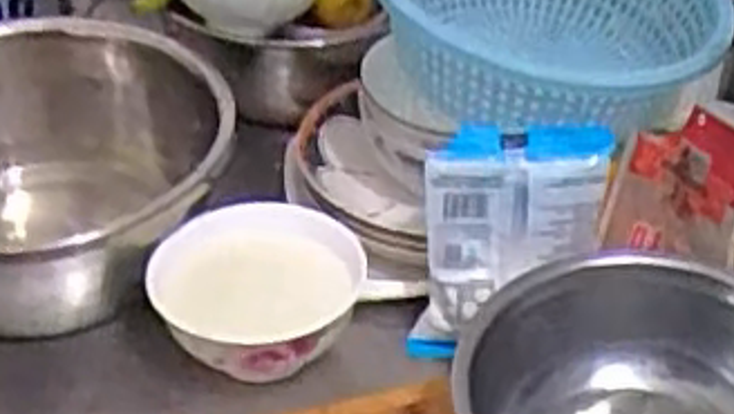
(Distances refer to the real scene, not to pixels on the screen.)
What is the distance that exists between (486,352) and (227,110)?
268mm

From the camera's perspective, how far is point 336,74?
0.957 metres

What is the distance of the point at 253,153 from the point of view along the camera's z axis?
1.026 metres

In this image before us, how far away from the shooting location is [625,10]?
92.6 centimetres

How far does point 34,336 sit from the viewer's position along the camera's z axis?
85.2 cm

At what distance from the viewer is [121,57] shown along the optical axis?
0.915 meters

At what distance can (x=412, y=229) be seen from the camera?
2.874 ft

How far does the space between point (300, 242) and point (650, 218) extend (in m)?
0.230

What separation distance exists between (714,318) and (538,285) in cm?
10.2

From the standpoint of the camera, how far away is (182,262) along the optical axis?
0.956 metres

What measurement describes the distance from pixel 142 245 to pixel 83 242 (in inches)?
1.38

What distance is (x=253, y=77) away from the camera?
0.980 metres

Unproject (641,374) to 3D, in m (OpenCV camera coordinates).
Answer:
(0.159, 0.098, 0.746)

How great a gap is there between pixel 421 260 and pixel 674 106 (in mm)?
193

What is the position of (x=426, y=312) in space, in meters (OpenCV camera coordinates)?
(0.038, 0.068, 0.842)

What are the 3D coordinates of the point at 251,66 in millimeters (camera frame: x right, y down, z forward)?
(-82, -102, 970)

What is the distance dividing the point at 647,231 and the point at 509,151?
0.339ft

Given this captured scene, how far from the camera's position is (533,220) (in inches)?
30.91
